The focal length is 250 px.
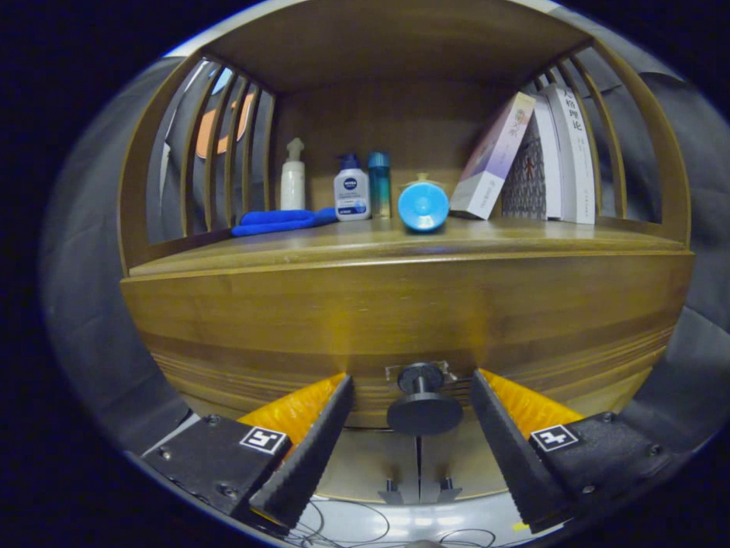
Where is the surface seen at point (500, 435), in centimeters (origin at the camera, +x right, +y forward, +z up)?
(5.3, 7.2, -8.0)

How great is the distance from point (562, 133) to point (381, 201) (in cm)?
33.1

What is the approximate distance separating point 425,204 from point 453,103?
438mm

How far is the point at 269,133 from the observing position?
428mm

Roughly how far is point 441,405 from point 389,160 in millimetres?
468

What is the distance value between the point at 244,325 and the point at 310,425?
0.083m

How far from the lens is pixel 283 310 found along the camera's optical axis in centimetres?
13.2

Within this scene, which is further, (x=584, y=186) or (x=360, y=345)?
(x=584, y=186)

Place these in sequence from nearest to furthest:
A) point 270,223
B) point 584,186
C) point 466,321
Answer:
point 466,321
point 584,186
point 270,223

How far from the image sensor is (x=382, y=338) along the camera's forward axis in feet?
0.421

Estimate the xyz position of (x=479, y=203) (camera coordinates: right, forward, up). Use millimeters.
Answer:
(132, 265, 98)

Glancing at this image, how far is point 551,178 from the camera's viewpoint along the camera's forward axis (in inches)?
9.32

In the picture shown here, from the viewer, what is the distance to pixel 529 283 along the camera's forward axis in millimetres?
107

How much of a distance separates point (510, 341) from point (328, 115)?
55.4 centimetres

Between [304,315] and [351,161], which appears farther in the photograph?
[351,161]

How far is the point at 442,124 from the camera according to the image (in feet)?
1.298

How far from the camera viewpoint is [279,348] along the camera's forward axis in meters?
0.142

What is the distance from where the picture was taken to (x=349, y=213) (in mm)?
424

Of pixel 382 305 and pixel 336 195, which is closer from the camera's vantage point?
pixel 382 305

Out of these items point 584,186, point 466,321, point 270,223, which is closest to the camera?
point 466,321

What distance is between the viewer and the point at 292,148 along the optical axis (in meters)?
0.420

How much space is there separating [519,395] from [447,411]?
1.45 inches

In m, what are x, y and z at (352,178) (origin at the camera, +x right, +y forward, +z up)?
(-0.028, 0.406, 0.188)
